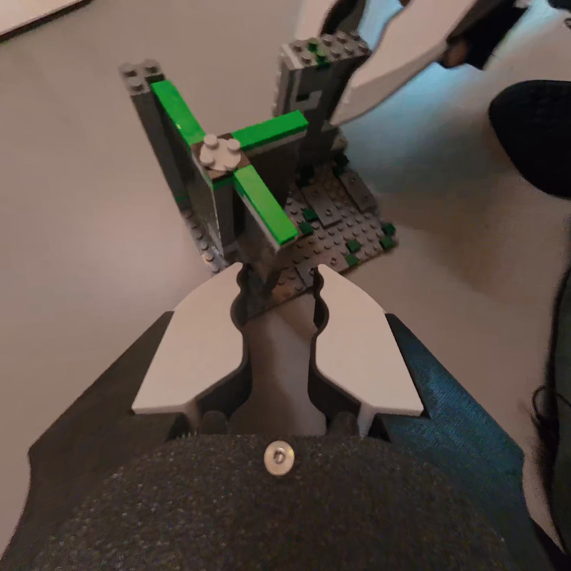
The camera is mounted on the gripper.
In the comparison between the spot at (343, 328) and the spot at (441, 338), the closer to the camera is the spot at (343, 328).
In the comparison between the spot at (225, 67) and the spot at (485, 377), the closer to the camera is the spot at (485, 377).
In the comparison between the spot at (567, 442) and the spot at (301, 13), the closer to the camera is the spot at (301, 13).
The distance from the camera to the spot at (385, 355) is 7.7 centimeters.
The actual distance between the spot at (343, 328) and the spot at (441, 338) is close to 11.9 centimeters.
